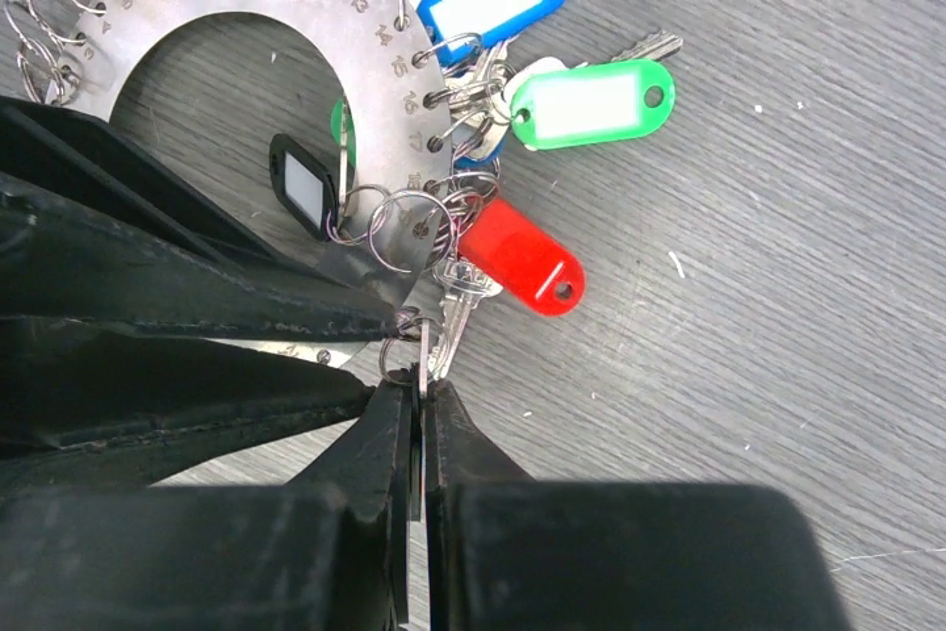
Query: To help someone find the thin silver key at pixel (464, 279), should I tell them to look right of the green-tagged key at pixel (607, 101) in the image? Return JSON.
Result: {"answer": "no"}
Query: Which direction, right or left, in the image should the thin silver key at pixel (464, 279) be carried to place it onto the green-tagged key at pixel (607, 101)? Return JSON.
Result: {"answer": "right"}
Query: Suppose you tipped the photo onto its side so its top edge faced right. Which of the green-tagged key at pixel (607, 101) or the thin silver key at pixel (464, 279) would sit nearer the right edge? Return JSON.
Result: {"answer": "the green-tagged key"}
Query: Scanning upward from the bottom edge of the image, which of the green-tagged key at pixel (607, 101) or the thin silver key at pixel (464, 279) do you hit first? Return JSON.
Result: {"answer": "the thin silver key"}
